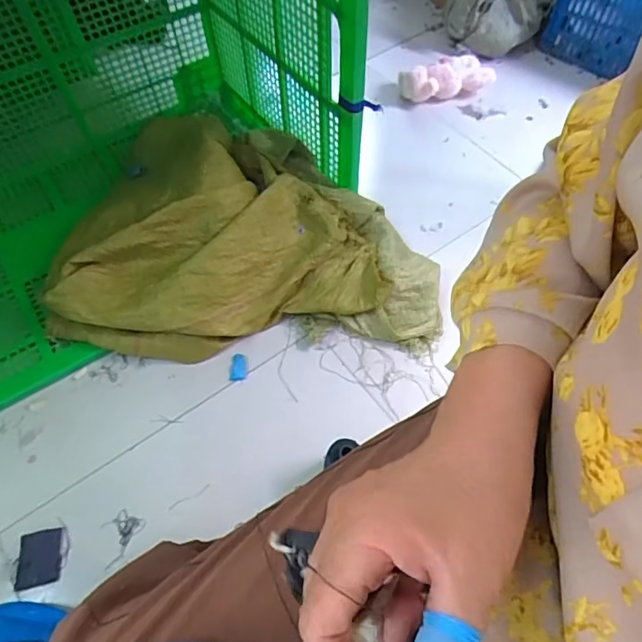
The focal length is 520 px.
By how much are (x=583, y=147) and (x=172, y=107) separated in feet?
3.99

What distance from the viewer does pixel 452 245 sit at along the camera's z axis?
1.08 meters

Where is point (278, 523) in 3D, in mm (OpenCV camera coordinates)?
(-29, 137, 350)

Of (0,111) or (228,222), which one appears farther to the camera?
(0,111)

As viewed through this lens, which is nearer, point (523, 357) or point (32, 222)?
point (523, 357)

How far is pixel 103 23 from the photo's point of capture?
3.476 ft

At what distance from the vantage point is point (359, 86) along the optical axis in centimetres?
93.5

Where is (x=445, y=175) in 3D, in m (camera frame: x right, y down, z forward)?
(0.289, -0.338, 1.197)

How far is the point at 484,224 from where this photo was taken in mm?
1127

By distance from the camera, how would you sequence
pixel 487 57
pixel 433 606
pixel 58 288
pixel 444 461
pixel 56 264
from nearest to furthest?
pixel 433 606 < pixel 444 461 < pixel 58 288 < pixel 56 264 < pixel 487 57

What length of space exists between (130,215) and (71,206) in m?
0.38

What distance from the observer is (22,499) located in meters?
0.83

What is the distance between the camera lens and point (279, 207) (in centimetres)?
98.6

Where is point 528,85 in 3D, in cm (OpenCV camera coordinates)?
(53.9, -61.2, 134.1)

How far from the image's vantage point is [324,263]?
0.98 m

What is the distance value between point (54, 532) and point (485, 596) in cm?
79.9

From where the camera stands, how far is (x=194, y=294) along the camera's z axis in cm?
89.5

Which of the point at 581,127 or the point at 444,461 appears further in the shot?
the point at 581,127

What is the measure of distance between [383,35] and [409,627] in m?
1.58

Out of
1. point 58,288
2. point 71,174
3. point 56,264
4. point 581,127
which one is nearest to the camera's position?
point 581,127

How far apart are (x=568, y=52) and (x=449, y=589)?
1.56 metres

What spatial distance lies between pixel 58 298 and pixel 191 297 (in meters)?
0.23

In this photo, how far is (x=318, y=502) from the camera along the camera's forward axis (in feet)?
1.15
